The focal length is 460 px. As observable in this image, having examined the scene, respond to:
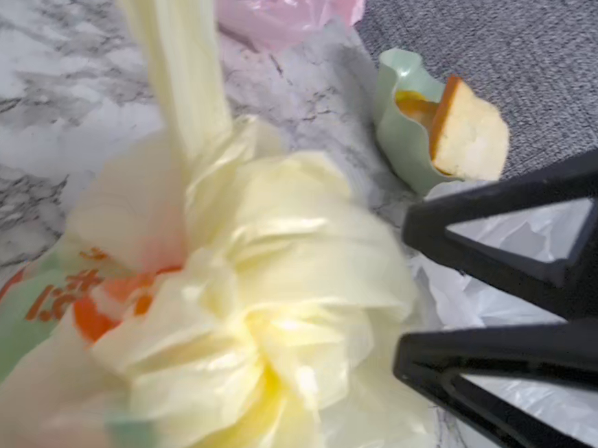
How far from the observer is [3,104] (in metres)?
0.239

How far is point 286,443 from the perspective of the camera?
96 millimetres

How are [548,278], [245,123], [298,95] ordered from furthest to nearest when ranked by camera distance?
[298,95]
[548,278]
[245,123]

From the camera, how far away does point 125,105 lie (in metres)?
0.312

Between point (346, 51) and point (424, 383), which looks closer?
point (424, 383)

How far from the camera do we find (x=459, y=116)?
0.579 meters

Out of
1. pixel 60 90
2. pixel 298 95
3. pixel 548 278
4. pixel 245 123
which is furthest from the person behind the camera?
pixel 298 95

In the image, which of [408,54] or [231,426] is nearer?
[231,426]

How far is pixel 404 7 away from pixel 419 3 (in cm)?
2.3

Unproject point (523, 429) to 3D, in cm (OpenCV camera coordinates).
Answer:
(5.8, 5.2, 13.5)

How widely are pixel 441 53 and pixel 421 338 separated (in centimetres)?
71.9

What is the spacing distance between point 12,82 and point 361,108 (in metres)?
0.461

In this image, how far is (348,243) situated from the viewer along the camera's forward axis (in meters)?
0.124

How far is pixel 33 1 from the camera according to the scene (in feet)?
0.945

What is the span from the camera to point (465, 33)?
762mm

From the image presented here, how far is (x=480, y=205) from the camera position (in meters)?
0.169

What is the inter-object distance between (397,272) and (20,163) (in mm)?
207

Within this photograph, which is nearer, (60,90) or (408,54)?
(60,90)

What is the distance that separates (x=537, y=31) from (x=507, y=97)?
8.3 centimetres

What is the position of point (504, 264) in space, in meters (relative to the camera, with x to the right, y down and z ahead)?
(0.070, 0.014, 0.181)

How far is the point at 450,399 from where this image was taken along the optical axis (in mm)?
138

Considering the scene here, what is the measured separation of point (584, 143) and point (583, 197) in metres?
0.615

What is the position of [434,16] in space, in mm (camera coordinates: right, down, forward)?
(194, -291, 782)
